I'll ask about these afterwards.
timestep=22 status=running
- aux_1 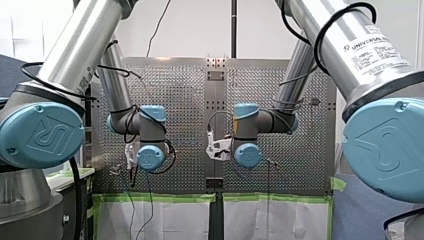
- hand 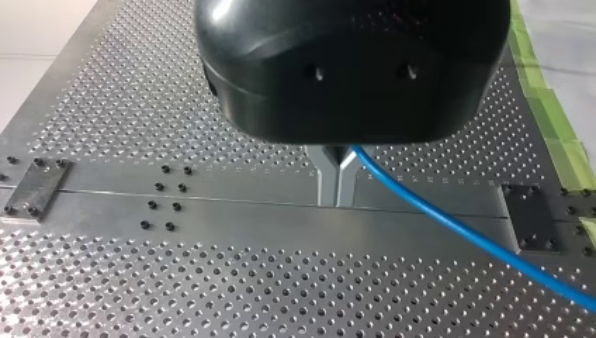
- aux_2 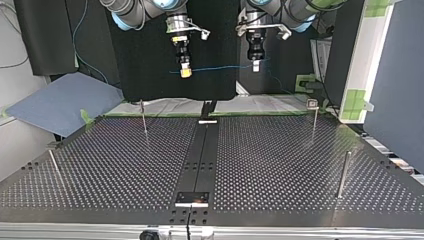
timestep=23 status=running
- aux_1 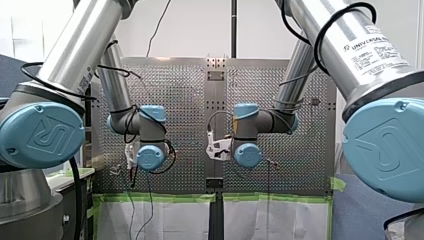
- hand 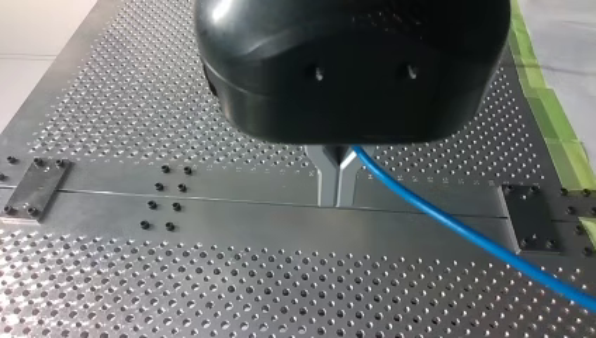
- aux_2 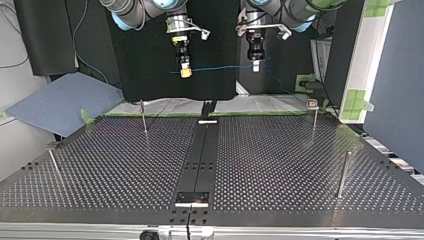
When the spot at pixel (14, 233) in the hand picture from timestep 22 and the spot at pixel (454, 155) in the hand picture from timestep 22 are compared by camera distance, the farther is the spot at pixel (454, 155) in the hand picture from timestep 22.
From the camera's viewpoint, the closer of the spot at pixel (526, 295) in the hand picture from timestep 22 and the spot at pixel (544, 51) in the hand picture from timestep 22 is the spot at pixel (526, 295) in the hand picture from timestep 22.
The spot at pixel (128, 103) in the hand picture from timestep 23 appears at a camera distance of 66 centimetres.
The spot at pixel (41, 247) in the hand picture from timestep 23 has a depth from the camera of 50 centimetres.
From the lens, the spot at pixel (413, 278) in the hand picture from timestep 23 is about 48 centimetres away.
